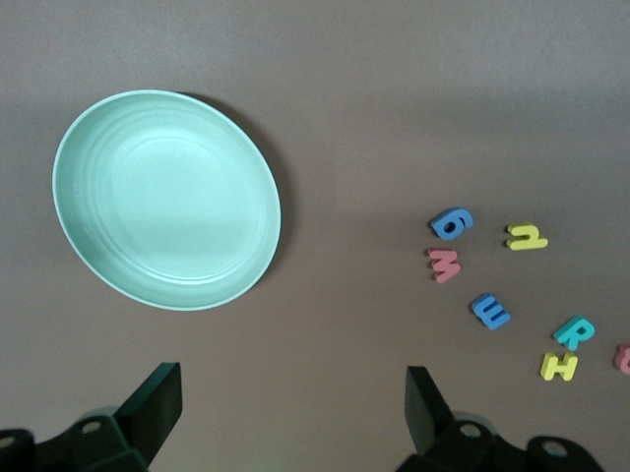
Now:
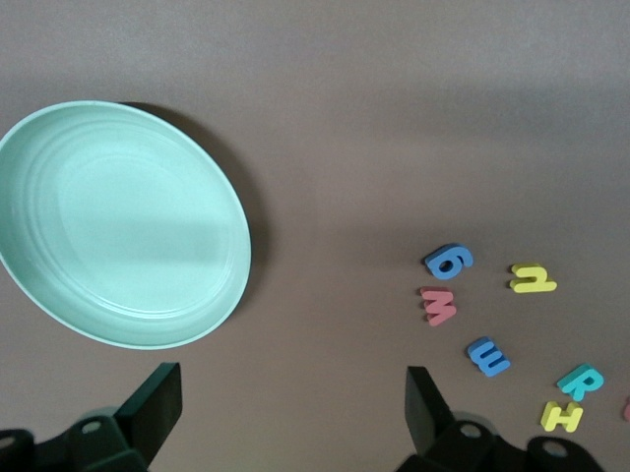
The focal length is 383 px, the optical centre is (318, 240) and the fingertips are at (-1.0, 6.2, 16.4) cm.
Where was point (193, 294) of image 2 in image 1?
[227, 261]
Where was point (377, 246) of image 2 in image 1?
[389, 213]
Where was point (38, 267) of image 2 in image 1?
[94, 241]
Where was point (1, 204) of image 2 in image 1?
[65, 184]
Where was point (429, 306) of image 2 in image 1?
[436, 264]
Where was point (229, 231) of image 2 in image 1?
[260, 201]
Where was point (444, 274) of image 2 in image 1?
[448, 235]
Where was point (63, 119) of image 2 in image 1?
[119, 108]
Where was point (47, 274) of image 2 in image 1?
[101, 247]
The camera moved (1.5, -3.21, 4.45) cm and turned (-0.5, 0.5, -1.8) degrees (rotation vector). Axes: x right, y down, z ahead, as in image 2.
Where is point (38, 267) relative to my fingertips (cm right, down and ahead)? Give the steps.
In image 1: (94, 241)
Lens distortion: small
Without the rotation = (94, 241) rotated by (0.5, -0.5, 1.8) degrees = (90, 231)
Parallax in x = 90 - 38 = 52 px
Pixels from centre = 90 - 318 = -228 px
Depth = (focal length * move right - pixels from centre * move ahead) / parallax = (383 * 1.5 - (-228) * 4.45) / 52 = (574.5 - (-1014.6)) / 52 = 1589.1 / 52 = 30.6 cm
Right of the camera ~ -22.5 cm
Down from the camera ~ 2.2 cm
Offset = (right, down, depth) - fingertips = (-22.5, 2.2, 30.6) - (-1.0, 6.2, 16.4) = (-21.5, -4.0, 14.2) cm
Is that point where the fingertips would close? no
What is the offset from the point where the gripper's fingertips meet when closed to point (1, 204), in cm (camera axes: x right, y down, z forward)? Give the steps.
In image 1: (65, 184)
Lens distortion: small
Without the rotation = (65, 184) rotated by (0.5, -0.5, 1.8) degrees = (62, 172)
Parallax in x = 62 - 1 = 61 px
Pixels from centre = 62 - 318 = -256 px
Depth = (focal length * move right - pixels from centre * move ahead) / parallax = (383 * 1.5 - (-256) * 4.45) / 61 = (574.5 - (-1139.2)) / 61 = 1713.7 / 61 = 28.1 cm
Right of the camera ~ -23.5 cm
Down from the camera ~ -2.7 cm
Offset = (right, down, depth) - fingertips = (-23.5, -2.7, 28.1) - (-1.0, 6.2, 16.4) = (-22.5, -8.9, 11.7) cm
Is that point where the fingertips would close? no
